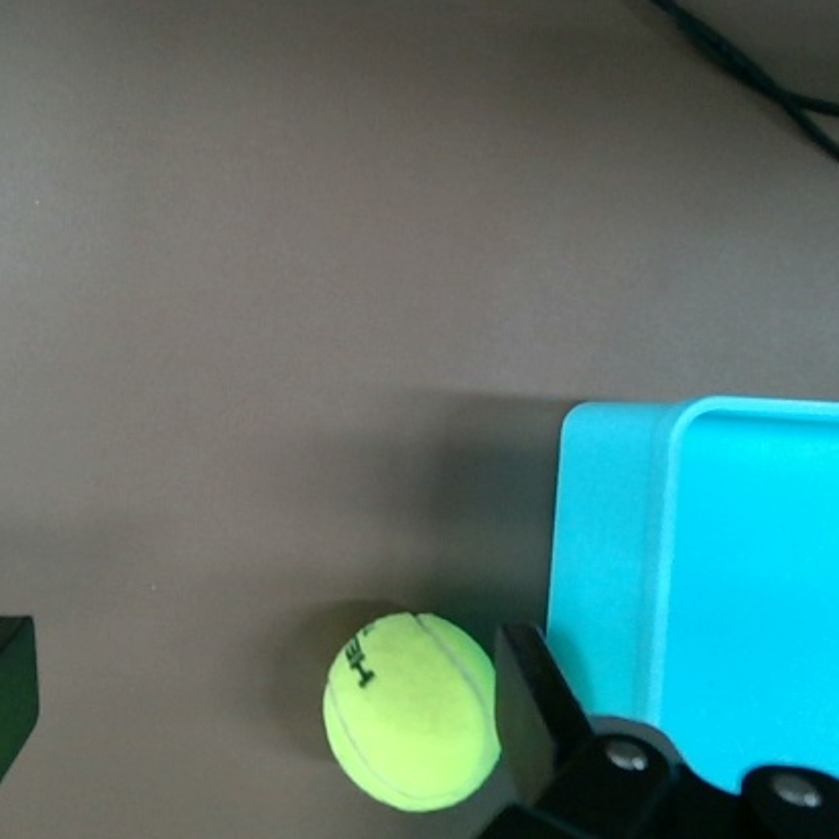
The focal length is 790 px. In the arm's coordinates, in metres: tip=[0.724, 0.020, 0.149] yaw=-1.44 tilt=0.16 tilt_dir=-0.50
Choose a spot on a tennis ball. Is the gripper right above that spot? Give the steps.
Tennis ball: pixel (411, 710)
Going straight down, the gripper lands at: (258, 512)
Offset right in the image ≈ 0.046 m
Offset up in the image ≈ -0.051 m
Image right, in the arm's axes = (cos(yaw), sin(yaw)) = (cos(-1.44), sin(-1.44)) = (0.130, -0.991)
Image up, in the arm's axes = (-sin(yaw), cos(yaw)) = (0.991, 0.130)
Move = offset right × image right + offset up × image up = 0.046 × (0.130, -0.991) + (-0.051) × (0.991, 0.130) = (-0.045, -0.052) m
Goal = tip + move = (0.724, 0.020) + (-0.045, -0.052) = (0.679, -0.032) m
Distance to move = √((-0.045)² + (-0.052)²) = 0.069 m
Lined up (within 0.02 m)? 0.069 ≥ 0.02, so no
